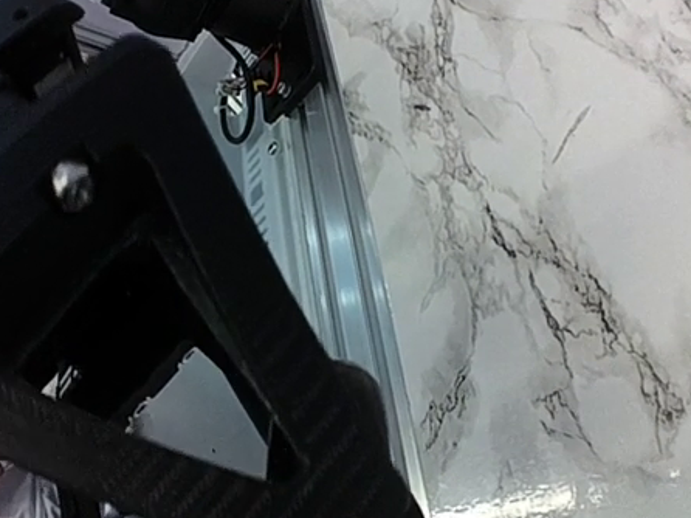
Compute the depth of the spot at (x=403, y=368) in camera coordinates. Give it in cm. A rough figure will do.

Estimated at 26 cm.

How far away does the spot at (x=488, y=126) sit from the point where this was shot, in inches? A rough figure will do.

About 10 in from the camera.

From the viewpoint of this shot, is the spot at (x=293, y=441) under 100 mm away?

yep

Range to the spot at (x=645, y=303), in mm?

It's about 171 mm away.

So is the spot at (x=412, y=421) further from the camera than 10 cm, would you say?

yep

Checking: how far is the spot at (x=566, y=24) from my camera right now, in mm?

216 mm from the camera.

